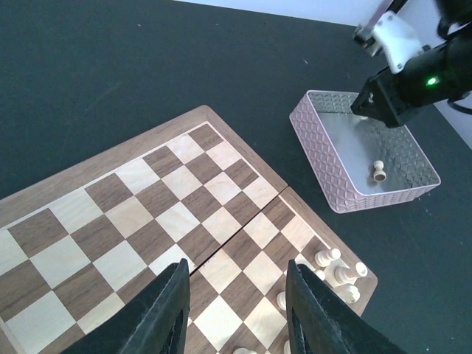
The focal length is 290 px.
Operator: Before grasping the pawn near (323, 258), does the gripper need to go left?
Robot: no
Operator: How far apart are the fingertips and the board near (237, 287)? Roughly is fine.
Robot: 0.17 m
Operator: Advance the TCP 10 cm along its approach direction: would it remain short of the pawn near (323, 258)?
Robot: yes
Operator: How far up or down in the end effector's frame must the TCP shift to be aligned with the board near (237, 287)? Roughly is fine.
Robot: down 0.13 m
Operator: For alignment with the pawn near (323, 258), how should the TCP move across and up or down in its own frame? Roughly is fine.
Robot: right 0.08 m / down 0.13 m
